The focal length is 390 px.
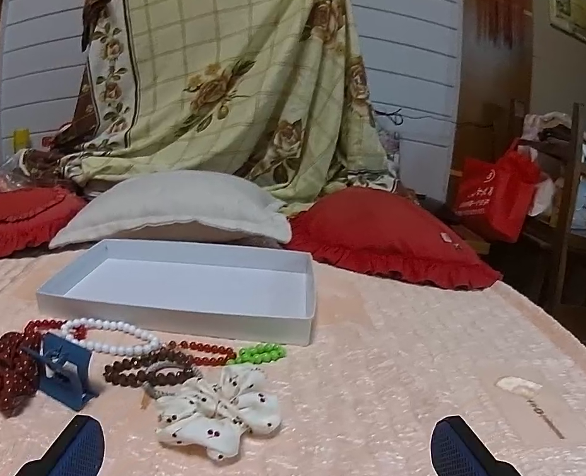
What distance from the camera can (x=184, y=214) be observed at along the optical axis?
0.627 m

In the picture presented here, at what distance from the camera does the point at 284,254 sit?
23.36 inches

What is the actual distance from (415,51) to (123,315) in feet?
4.463

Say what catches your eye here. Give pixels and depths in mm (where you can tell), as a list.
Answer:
- empty white tray (169,312): 394 mm
- blue hair clip (67,372): 267 mm
- grey pillow (169,218): 620 mm
- white dotted scrunchie (219,414): 266 mm
- dark red dotted scrunchie (3,376): 247 mm
- white bead string (117,334)

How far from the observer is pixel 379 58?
1294 mm

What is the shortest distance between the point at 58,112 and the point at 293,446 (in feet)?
4.746

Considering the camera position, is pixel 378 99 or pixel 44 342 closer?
pixel 44 342

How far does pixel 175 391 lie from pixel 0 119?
1503mm

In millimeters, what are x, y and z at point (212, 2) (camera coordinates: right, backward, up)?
(-235, -1072, 772)

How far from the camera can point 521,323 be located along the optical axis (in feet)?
1.672

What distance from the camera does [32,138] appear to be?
1.224m

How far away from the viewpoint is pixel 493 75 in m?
1.321

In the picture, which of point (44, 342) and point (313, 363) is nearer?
point (44, 342)

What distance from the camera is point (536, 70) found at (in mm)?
1315

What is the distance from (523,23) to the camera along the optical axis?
4.144ft

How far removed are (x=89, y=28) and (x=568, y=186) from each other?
1.551 meters

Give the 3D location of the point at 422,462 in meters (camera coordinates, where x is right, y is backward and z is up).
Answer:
(0.104, -0.251, -0.167)

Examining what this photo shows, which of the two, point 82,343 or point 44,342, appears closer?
point 44,342
